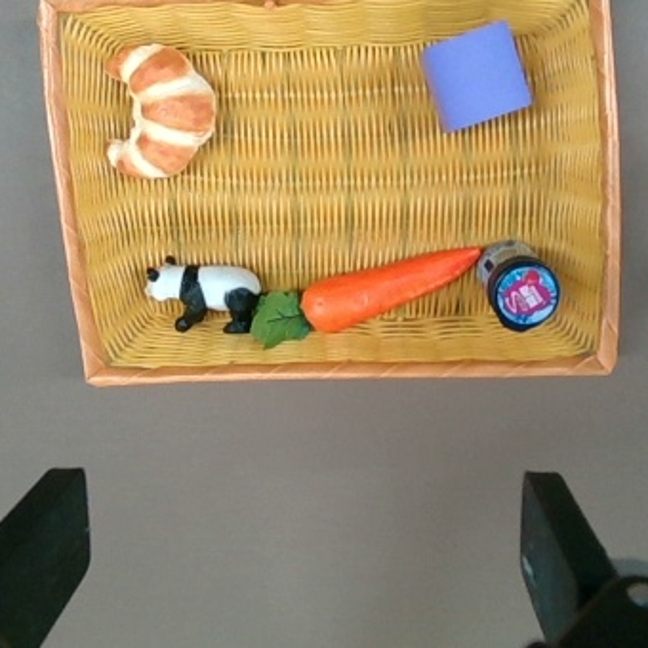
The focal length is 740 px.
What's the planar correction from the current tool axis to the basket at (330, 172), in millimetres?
left: 6 mm, then up: 76 mm

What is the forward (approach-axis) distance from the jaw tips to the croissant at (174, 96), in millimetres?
approx. 378 mm

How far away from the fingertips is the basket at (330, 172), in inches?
approx. 17.0 in

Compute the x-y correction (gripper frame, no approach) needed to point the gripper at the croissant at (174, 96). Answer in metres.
left: 0.117 m, then up: 0.131 m

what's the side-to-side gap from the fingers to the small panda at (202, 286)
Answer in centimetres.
left: 10.4 cm

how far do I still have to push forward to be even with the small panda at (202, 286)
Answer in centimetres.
approx. 40.5 cm

